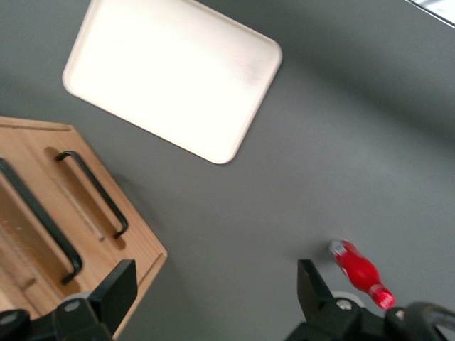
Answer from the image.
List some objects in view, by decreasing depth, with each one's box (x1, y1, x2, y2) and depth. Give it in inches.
1. white rectangular tray: [63, 0, 282, 163], 21.7 in
2. red bottle: [329, 239, 396, 310], 18.1 in

